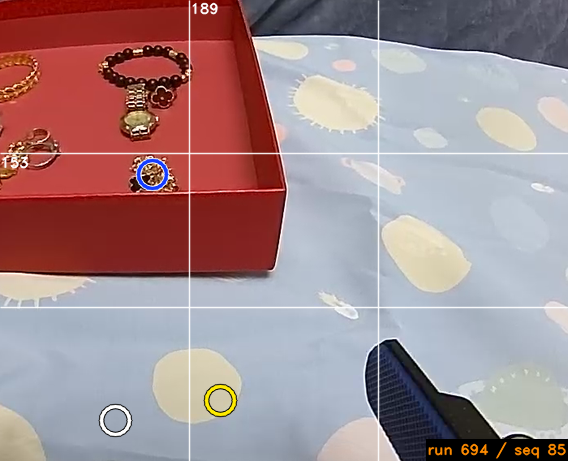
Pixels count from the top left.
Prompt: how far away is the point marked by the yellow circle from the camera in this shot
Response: About 7.4 inches

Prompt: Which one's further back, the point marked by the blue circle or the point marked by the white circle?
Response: The point marked by the blue circle

